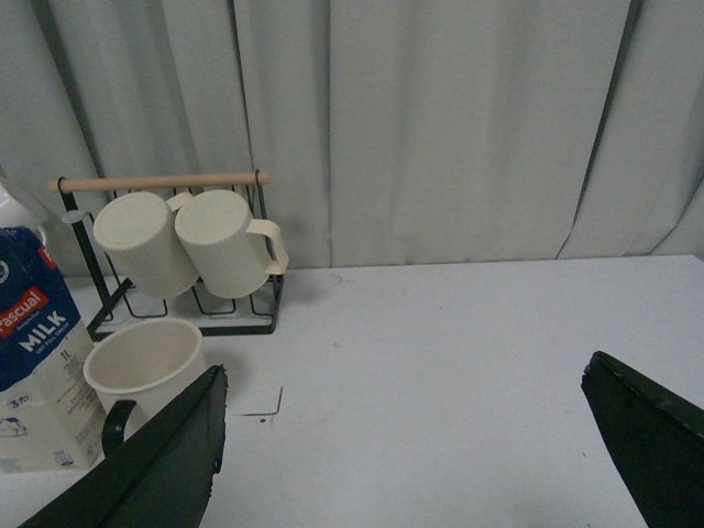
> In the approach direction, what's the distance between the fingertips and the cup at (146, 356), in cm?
24.2 centimetres
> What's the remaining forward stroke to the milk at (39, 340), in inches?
6.8 inches
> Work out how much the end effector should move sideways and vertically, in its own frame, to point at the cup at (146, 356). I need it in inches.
8.1 inches to the left and 8.3 inches down
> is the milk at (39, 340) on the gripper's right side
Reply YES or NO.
NO
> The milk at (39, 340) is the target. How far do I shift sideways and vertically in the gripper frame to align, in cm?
23.9 centimetres to the left and 13.5 centimetres down
